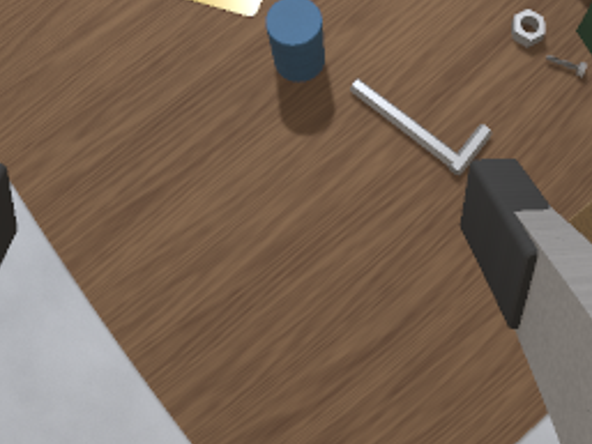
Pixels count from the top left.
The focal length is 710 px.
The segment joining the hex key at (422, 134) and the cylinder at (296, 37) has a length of 7.6 cm.
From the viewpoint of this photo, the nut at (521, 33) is 33.7 cm away.
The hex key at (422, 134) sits 33.0 cm from the camera.
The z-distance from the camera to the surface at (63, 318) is 33.0 cm.
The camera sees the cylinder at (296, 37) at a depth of 30.9 cm.
